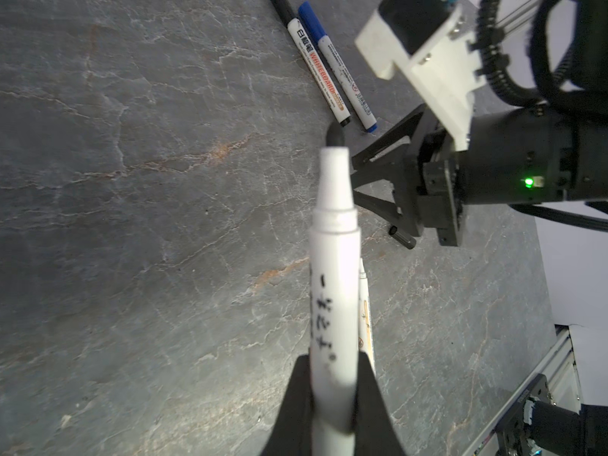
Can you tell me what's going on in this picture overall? A white pen with handwritten marks on its side is held upright between dark gripper fingers, close to the camera. Behind it is a dark grey, marble-patterned surface with more pens lying on it. A black robotic gripper with cables and a small green light reaches in from the right.
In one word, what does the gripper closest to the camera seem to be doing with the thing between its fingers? Holding
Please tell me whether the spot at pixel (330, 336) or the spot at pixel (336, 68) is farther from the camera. The spot at pixel (336, 68).
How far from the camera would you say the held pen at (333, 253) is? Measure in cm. 6.3cm.
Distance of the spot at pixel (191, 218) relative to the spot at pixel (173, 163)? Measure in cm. 3.8cm.
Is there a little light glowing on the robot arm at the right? Yes, a small green one.
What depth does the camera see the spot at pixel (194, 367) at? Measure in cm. 18.2cm.
